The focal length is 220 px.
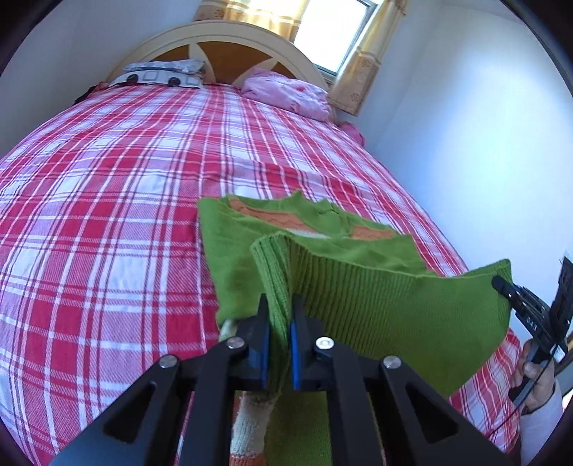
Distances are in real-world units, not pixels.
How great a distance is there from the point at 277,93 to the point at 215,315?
4.283 feet

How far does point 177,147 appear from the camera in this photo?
15.20 inches

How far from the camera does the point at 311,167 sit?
0.54 meters

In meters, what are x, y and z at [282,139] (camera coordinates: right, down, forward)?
(0.006, -0.331, 0.632)

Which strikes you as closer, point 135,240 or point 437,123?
point 135,240

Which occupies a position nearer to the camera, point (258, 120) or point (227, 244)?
point (227, 244)

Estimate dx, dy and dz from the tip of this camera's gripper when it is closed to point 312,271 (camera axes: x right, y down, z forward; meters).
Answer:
(0.020, -0.019, 0.003)

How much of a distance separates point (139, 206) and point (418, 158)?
2077mm

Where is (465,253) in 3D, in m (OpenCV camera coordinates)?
(1.358, 0.061, 1.186)

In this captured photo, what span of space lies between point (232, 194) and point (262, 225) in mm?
76

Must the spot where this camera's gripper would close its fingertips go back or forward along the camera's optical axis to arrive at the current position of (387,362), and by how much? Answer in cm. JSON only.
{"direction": "back", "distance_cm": 6.8}

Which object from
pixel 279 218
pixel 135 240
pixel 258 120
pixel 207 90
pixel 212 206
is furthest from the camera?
pixel 207 90

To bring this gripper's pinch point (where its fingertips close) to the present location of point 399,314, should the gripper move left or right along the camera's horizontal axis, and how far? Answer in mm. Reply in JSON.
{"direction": "right", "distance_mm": 87}

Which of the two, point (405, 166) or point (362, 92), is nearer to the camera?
point (362, 92)

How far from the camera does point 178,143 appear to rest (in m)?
0.40

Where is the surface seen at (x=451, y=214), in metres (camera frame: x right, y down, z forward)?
(1.328, -0.241, 1.302)

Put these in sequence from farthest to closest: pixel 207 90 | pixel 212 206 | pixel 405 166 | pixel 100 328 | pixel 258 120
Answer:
pixel 405 166
pixel 207 90
pixel 258 120
pixel 212 206
pixel 100 328

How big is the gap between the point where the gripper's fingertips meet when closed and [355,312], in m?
0.05

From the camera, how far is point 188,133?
18.11 inches

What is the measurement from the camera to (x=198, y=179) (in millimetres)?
335

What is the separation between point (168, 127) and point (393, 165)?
2.04 metres

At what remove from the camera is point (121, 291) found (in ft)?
0.56

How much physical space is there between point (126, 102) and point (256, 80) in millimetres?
851

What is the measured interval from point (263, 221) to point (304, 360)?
227 mm

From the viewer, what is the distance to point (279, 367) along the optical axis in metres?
0.09

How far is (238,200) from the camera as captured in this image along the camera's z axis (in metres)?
0.31

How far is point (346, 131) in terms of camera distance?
157.3cm
